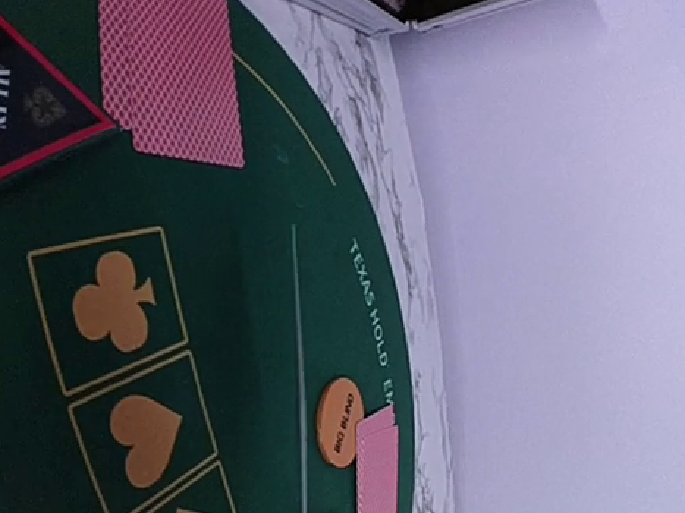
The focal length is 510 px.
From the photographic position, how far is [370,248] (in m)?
0.331

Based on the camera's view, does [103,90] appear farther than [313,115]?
No

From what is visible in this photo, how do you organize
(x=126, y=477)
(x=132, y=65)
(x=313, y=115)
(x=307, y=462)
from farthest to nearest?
(x=313, y=115), (x=307, y=462), (x=132, y=65), (x=126, y=477)

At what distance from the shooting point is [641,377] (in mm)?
395

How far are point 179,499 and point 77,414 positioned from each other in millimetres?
53

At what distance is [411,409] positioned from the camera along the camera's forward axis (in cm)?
36.4

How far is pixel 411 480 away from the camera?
0.354 m

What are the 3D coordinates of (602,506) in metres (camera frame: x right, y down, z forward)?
(0.261, 0.238, 0.410)

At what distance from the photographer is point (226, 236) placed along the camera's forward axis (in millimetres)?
201

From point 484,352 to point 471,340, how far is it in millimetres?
17

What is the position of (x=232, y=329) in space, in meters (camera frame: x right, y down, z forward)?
(-0.044, 0.029, 0.197)

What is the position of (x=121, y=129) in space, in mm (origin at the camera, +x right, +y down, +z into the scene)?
(-70, -42, 147)

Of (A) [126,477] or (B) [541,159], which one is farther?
(B) [541,159]

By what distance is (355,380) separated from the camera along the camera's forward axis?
28.8 cm

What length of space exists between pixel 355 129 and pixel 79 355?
257 mm

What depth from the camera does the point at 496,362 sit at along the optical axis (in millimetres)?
457

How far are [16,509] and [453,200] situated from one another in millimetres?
426

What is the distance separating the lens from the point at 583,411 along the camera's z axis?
1.379 ft

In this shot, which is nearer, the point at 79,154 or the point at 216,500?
the point at 79,154

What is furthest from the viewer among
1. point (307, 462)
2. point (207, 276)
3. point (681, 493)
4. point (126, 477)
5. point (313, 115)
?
point (681, 493)

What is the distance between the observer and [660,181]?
37.9cm

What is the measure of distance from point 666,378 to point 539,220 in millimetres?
188

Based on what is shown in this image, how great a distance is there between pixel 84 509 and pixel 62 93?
0.404ft
